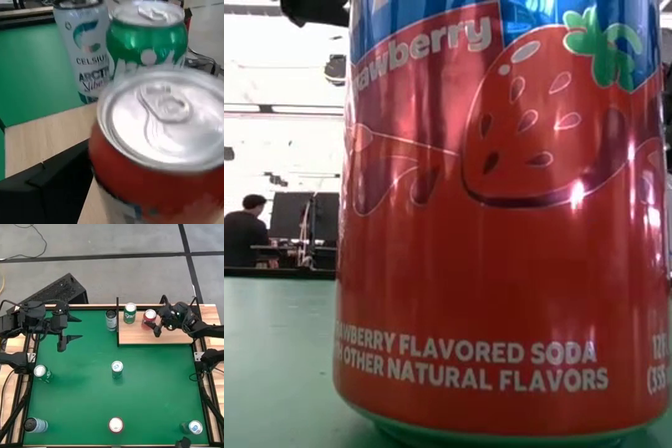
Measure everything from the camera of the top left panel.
Question: At what distance from the camera does pixel column 119, row 191 appear (centimetres)? Spell it out.
Answer: Seven centimetres

Question: At what distance from the camera does the red can seen at column 171, row 143 appear (centimetres)? Spell it out.
Answer: Seven centimetres

Question: At what distance from the camera does pixel column 86, row 155 appear (centimetres)? Spell it out.
Answer: Nine centimetres

Question: At what distance from the camera does pixel column 197, row 17 appear (centimetres)? Spell it out.
Answer: Two hundred ninety-eight centimetres

